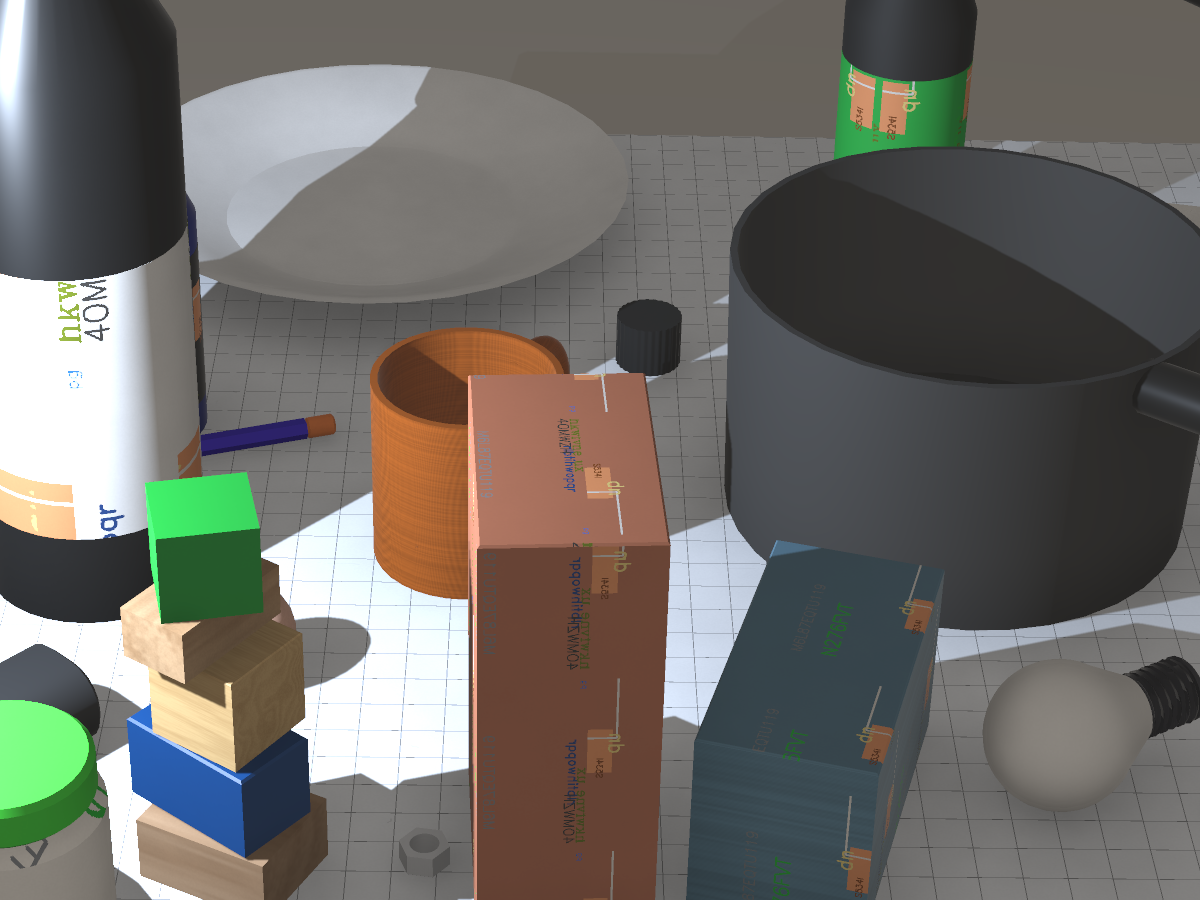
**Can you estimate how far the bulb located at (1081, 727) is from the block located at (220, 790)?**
30.4cm

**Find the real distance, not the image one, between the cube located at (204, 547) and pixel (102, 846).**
10.7cm

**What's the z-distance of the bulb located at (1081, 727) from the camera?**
105.7cm

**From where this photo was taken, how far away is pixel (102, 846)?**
91.6cm

